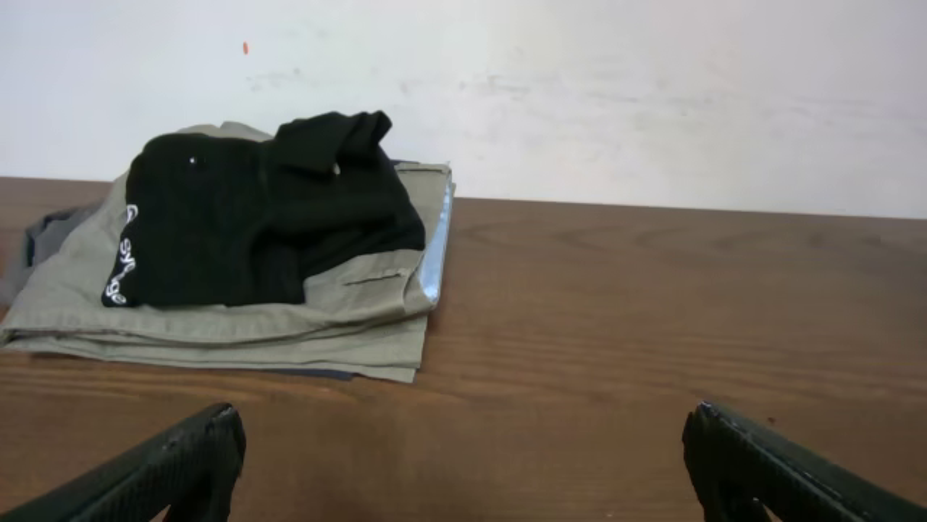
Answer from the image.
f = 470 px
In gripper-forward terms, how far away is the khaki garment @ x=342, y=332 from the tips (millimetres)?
196 mm

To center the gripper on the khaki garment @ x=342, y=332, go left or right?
Left

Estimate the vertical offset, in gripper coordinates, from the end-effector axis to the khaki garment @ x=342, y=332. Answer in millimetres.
112 mm down

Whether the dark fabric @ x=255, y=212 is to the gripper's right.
Nope

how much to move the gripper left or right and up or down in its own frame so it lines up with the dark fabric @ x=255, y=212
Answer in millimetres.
151 mm left, then 43 mm down

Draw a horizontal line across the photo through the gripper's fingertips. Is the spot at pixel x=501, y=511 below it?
Yep

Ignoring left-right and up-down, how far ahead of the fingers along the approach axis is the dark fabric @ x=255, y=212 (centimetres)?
24.6 cm

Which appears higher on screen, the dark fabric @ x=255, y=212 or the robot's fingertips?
The dark fabric @ x=255, y=212

